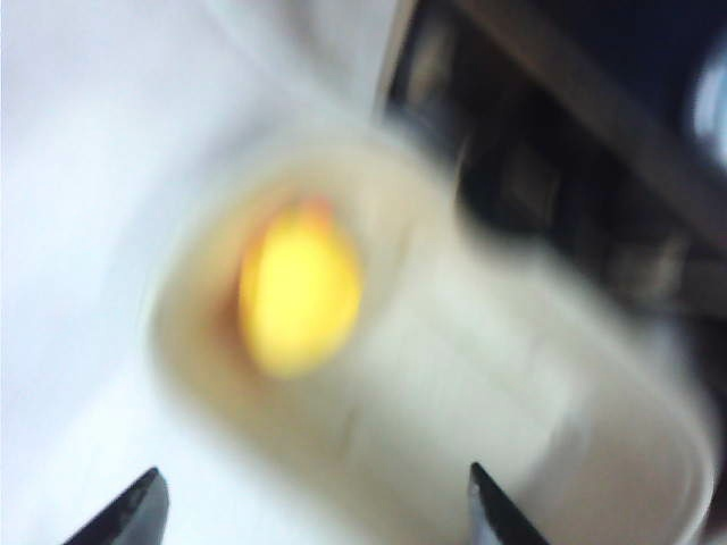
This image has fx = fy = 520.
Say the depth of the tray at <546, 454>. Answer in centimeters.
The camera is 21.4 cm from the tray at <546, 454>.

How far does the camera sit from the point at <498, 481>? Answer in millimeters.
Somewhere near 214 mm.

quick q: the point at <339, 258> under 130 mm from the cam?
No.

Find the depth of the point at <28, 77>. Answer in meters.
That's 0.198 m.

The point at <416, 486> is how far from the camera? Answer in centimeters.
It's about 21.2 cm away.

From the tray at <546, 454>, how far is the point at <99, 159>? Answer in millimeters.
I'd say 214 mm.

